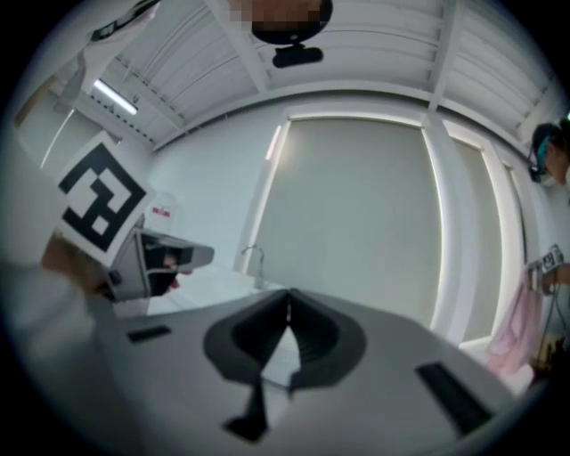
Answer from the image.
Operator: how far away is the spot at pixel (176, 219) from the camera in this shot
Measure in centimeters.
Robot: 126.0
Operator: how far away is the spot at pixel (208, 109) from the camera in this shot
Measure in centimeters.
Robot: 149.9
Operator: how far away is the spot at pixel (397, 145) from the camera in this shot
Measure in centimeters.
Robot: 88.0
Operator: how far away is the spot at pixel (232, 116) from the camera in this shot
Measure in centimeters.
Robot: 149.2
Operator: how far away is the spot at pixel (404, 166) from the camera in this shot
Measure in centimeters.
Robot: 83.0
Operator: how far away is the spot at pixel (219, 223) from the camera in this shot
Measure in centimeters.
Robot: 102.7
